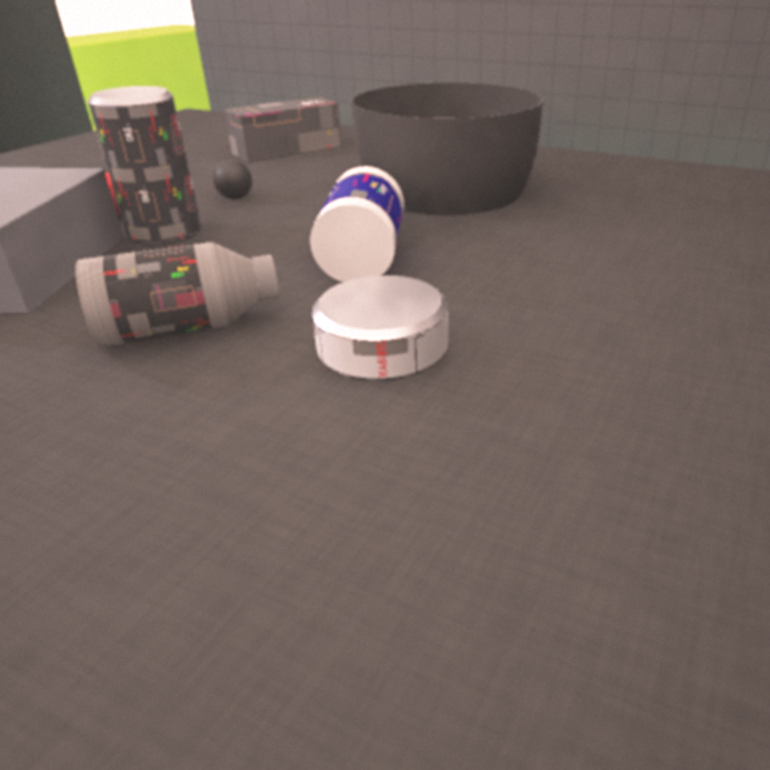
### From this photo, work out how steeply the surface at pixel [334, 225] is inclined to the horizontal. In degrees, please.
90 deg.

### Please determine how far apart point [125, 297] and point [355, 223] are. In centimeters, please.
16.8 centimeters.

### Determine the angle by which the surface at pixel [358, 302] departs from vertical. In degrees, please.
90 deg.

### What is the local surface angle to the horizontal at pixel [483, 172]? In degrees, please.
81 deg.

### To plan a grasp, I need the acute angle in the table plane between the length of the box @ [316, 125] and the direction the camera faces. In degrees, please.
60 deg.

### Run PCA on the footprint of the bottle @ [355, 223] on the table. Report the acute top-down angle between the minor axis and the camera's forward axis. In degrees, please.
85 deg.

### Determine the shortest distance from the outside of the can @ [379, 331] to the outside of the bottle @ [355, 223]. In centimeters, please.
5.9 centimeters.

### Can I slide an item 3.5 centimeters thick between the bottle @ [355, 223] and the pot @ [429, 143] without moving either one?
Nope.

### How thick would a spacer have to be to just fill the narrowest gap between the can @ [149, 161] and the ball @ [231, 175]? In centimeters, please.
5.8 centimeters.

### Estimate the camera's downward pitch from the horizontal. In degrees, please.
33 deg.

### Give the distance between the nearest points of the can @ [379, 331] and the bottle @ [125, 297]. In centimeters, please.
4.0 centimeters.

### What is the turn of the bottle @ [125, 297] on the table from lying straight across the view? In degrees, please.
16 deg.

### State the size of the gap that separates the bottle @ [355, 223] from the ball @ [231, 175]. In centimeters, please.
13.9 centimeters.

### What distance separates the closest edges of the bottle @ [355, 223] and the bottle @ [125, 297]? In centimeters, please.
4.2 centimeters.

